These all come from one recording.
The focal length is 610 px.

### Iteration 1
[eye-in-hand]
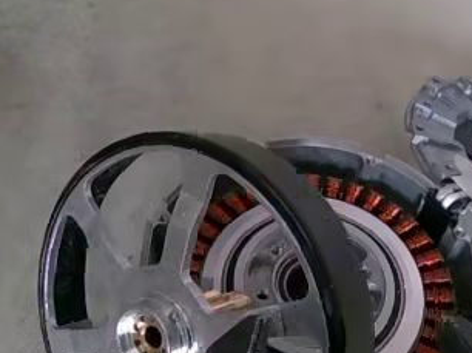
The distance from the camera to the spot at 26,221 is 194 millimeters.

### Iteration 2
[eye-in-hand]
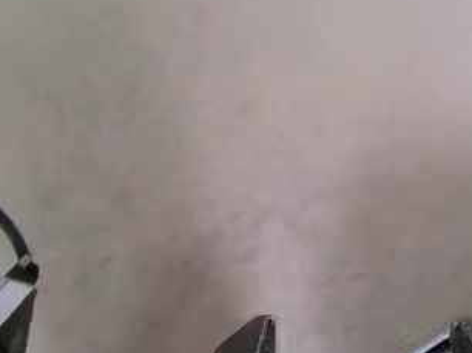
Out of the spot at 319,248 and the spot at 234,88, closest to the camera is the spot at 319,248.
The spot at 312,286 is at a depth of 250 millimeters.

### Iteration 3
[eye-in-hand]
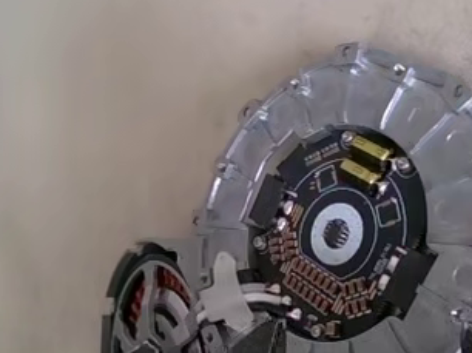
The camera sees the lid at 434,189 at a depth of 133 millimeters.

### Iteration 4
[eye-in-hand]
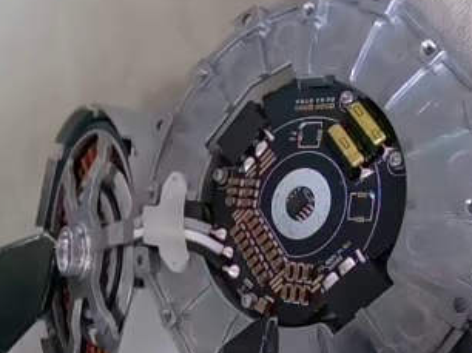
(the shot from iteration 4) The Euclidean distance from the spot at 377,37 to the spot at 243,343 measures 64 millimeters.
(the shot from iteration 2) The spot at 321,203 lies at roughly 265 millimeters from the camera.
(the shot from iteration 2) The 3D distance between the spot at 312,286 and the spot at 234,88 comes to 125 millimeters.
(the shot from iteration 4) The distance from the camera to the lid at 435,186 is 104 millimeters.
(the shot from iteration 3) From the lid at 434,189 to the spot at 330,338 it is 45 millimeters.
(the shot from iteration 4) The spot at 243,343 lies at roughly 87 millimeters from the camera.
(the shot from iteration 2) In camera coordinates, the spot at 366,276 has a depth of 240 millimeters.
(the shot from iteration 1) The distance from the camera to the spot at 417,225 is 173 millimeters.
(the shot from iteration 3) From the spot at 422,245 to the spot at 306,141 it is 45 millimeters.
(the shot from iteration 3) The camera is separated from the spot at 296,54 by 194 millimeters.
